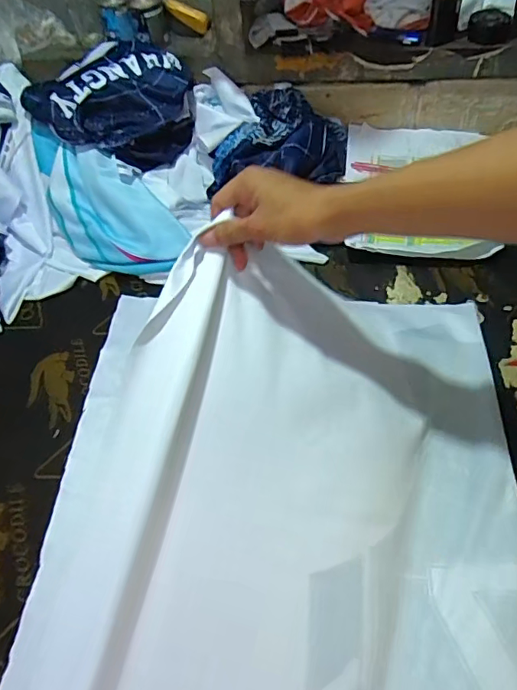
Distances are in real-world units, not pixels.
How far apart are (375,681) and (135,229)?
593 mm

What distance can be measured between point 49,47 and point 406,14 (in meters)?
0.565

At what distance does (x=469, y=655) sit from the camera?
0.430 m

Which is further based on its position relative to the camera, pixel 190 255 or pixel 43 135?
pixel 43 135

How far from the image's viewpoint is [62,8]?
30.99 inches

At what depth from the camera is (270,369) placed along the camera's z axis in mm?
512

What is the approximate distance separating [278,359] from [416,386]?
0.572ft

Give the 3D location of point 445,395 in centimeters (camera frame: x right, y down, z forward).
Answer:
(20.8, 5.5, 57.3)

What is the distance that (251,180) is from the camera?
0.472 metres

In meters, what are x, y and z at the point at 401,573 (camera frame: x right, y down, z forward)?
(0.126, 0.200, 0.463)

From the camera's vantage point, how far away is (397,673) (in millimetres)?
429

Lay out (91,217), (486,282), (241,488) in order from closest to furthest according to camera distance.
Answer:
(241,488) < (486,282) < (91,217)

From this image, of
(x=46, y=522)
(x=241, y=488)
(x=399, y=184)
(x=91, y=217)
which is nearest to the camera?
(x=399, y=184)

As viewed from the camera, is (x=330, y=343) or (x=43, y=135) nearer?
(x=330, y=343)

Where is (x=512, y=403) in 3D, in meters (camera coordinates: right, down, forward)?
(0.278, 0.063, 0.565)

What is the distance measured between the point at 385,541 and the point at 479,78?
0.678 meters

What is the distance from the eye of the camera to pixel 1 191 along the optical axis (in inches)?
29.03

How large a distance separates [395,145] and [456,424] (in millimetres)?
490

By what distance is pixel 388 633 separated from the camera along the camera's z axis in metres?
0.442

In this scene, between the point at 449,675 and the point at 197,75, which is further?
the point at 197,75

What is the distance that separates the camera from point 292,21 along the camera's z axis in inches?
29.99

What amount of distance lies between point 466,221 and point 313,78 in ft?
1.701

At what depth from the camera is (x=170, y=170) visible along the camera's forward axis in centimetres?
74.9
